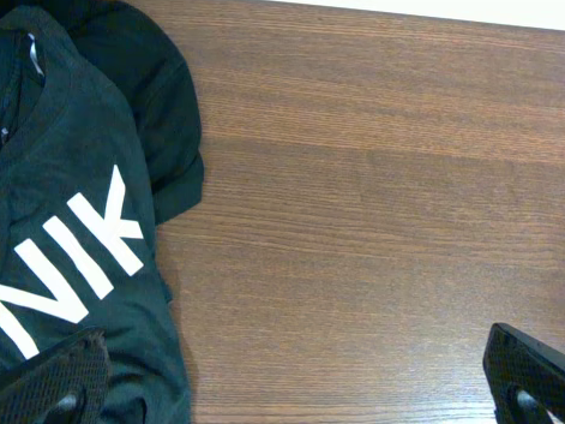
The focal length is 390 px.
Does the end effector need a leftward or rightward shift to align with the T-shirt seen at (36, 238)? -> left
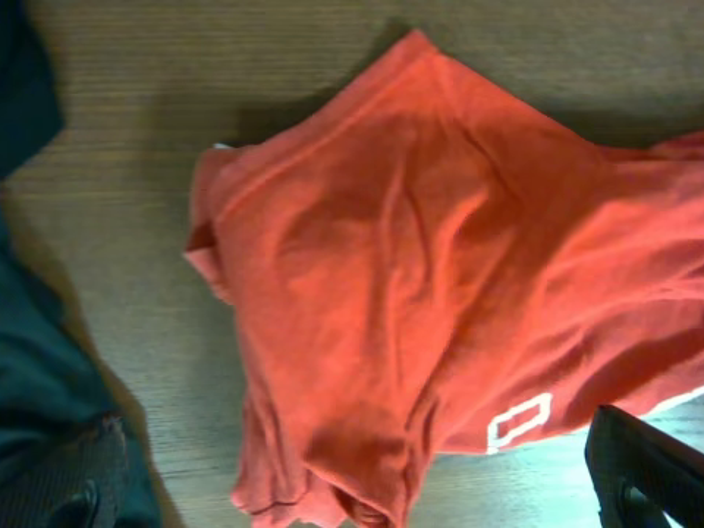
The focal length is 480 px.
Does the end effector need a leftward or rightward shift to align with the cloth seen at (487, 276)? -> right
